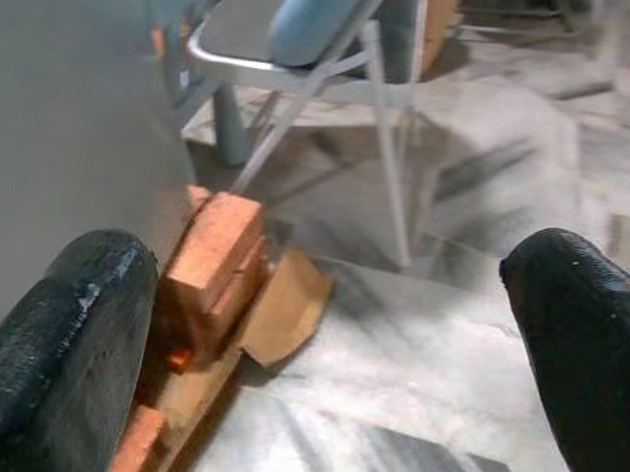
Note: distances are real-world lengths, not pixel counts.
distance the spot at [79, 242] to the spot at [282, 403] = 87.0 centimeters
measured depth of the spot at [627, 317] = 7.3 centimeters
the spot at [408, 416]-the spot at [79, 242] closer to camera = The spot at [79, 242]
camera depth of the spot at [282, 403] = 91.2 centimeters
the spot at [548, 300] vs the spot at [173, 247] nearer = The spot at [548, 300]
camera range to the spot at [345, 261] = 112.6 centimeters
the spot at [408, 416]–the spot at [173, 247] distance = 46.3 centimeters
